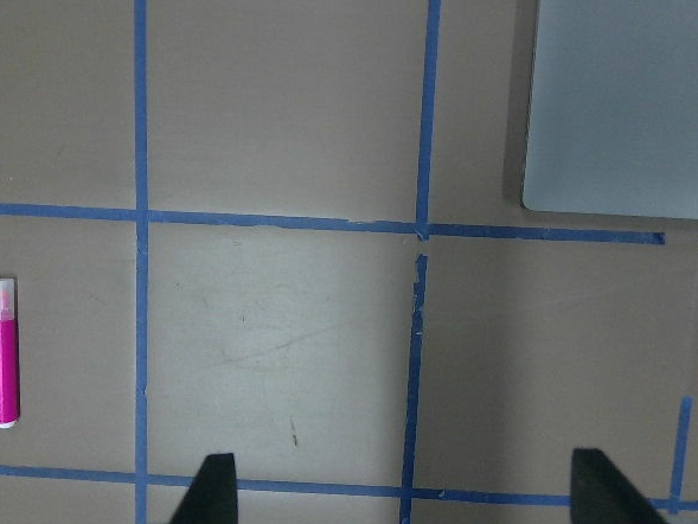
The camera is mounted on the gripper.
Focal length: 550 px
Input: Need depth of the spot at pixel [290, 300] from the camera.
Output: 18.9 inches.
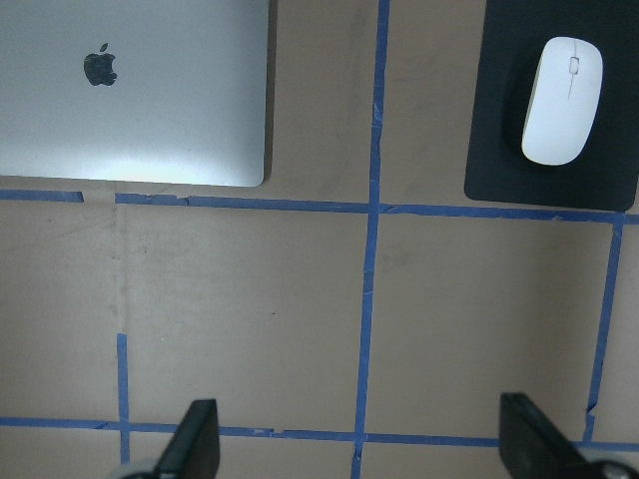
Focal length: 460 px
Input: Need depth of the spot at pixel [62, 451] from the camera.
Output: 19.4 inches.
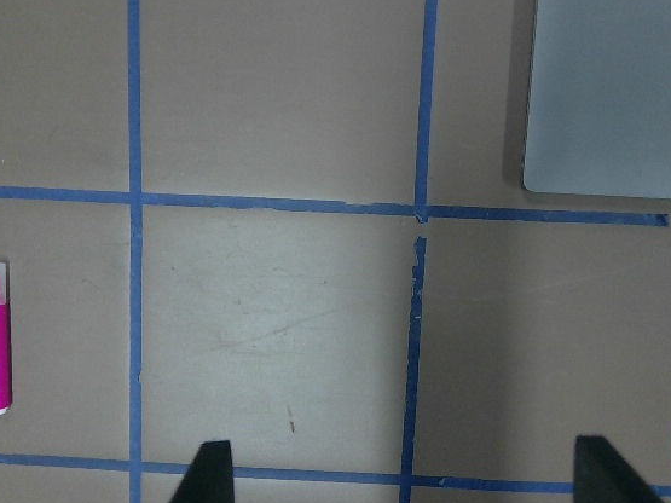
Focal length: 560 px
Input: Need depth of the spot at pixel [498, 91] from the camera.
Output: 17.8 inches.
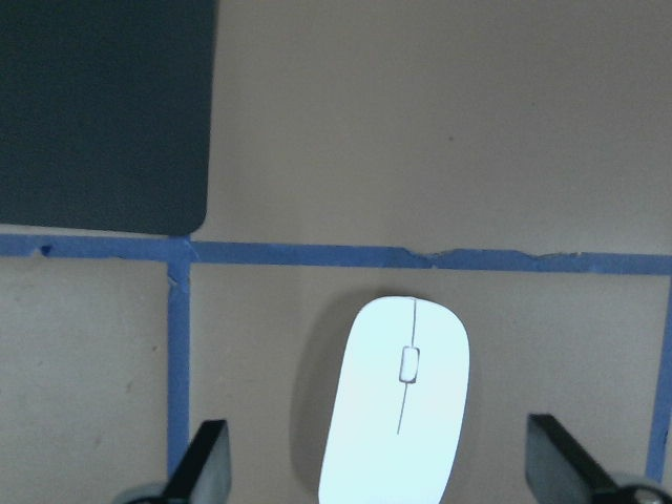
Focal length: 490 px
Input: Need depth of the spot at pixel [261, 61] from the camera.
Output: 8.2 inches.
